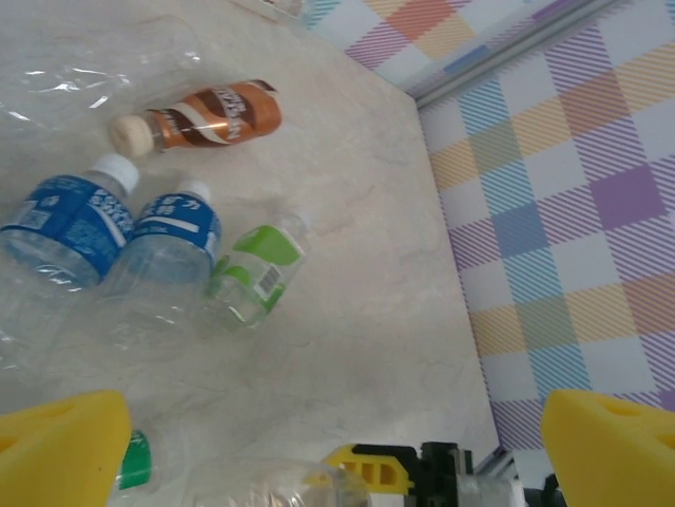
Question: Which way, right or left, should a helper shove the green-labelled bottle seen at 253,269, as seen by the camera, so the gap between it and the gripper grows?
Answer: Left.

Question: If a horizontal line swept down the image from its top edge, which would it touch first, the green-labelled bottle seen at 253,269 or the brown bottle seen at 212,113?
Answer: The brown bottle.

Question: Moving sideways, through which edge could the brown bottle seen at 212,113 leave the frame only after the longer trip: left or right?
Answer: Right.

